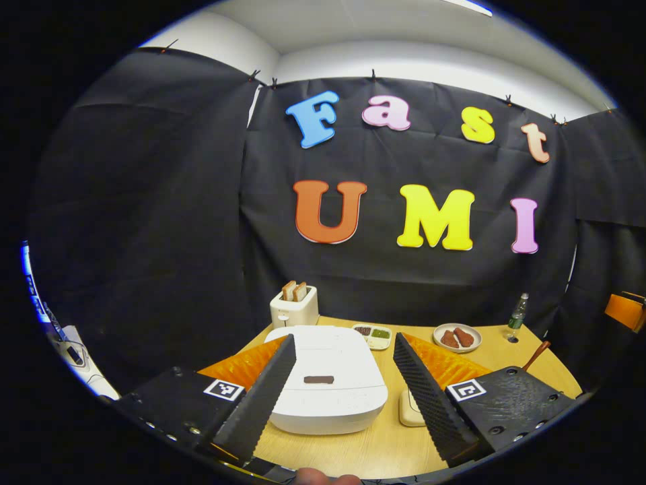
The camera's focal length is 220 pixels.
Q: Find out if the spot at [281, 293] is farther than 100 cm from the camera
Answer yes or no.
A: no
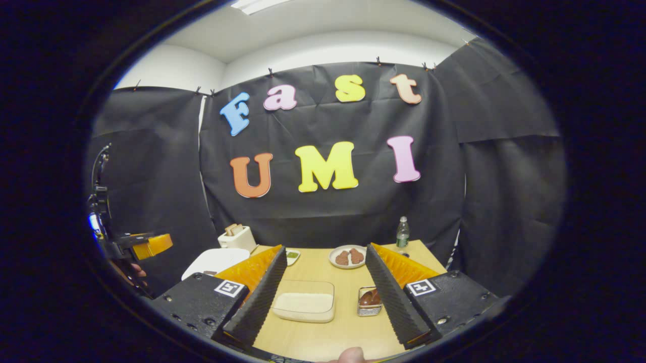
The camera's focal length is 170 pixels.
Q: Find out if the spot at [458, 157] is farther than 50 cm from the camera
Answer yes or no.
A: yes
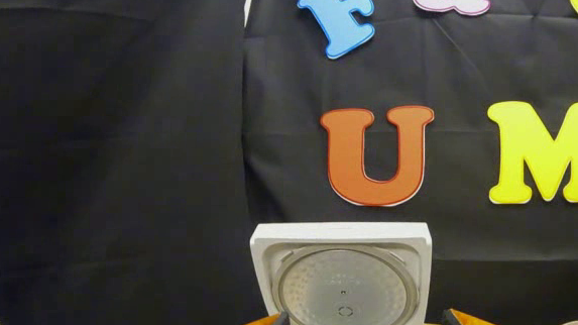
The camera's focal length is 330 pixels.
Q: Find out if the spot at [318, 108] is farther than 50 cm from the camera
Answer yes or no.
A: yes
